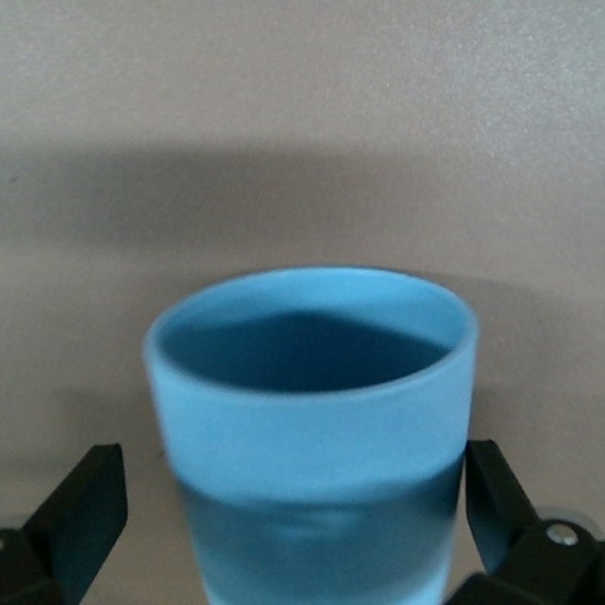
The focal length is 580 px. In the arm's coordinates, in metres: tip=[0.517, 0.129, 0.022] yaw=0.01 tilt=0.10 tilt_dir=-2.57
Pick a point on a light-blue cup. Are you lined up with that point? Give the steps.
Light-blue cup: at (317, 491)
Going straight down, the gripper lands at: (297, 458)
Error right in the picture ≈ 0.011 m
Error up in the picture ≈ 0.019 m (as if seen from straight overhead; perspective puts the point's pixel below the landing spot)
Picture right, in the arm's axes = (cos(yaw), sin(yaw)) = (cos(0.01), sin(0.01)) = (1.000, 0.010)
Picture up, in the arm's axes = (-sin(yaw), cos(yaw)) = (-0.010, 1.000)
Move = error right · picture right + error up · picture up = 0.011 · (1.000, 0.010) + 0.019 · (-0.010, 1.000) = (0.011, 0.019) m
Target = tip + move = (0.517, 0.129) + (0.011, 0.019) = (0.528, 0.148) m
Distance to move = √(0.011² + 0.019²) = 0.022 m
Lined up (within 0.02 m)? 0.022 ≥ 0.02, so no
